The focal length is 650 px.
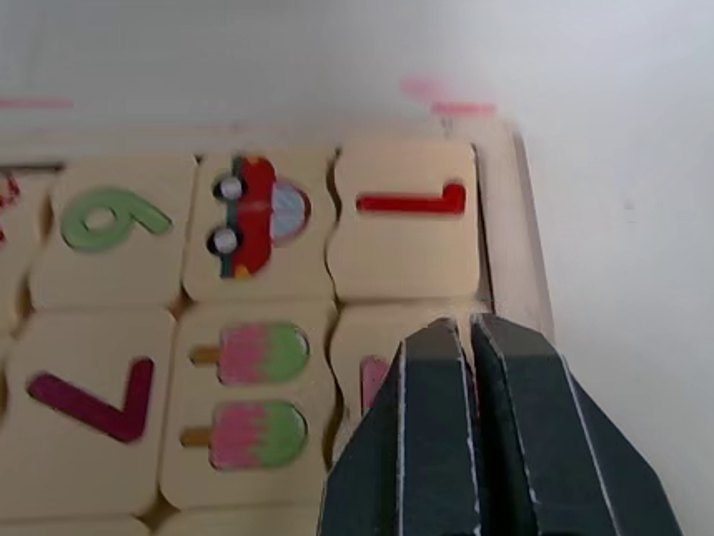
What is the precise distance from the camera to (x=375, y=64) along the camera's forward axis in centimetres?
15.5

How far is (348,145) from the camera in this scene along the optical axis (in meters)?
0.14

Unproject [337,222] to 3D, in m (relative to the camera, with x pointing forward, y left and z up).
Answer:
(0.128, 0.004, 0.009)

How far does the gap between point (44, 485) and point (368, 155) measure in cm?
8.3

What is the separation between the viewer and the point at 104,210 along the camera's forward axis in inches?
5.23

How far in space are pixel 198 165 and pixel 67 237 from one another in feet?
0.10

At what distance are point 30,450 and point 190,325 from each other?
3.2 cm

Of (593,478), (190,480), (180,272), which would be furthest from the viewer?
(180,272)

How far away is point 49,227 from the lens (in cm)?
13.2

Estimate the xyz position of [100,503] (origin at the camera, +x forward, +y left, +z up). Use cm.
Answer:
(10.2, 4.0, -3.7)

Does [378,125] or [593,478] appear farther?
[378,125]

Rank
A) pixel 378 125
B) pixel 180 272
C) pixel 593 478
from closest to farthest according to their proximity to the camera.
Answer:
pixel 593 478 < pixel 180 272 < pixel 378 125

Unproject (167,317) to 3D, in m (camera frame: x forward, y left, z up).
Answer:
(0.119, 0.034, -0.009)

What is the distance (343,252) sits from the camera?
12.3cm

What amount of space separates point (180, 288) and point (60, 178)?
4.0 centimetres

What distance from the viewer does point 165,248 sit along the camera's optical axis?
12.7 centimetres

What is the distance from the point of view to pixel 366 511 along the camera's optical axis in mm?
62

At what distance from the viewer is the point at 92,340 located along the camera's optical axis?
11.8 cm

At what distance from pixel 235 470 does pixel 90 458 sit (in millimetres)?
24

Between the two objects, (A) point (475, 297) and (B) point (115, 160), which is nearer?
(A) point (475, 297)

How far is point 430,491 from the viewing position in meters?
0.06

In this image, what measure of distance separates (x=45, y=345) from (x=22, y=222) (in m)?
0.03

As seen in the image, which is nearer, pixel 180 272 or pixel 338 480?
pixel 338 480
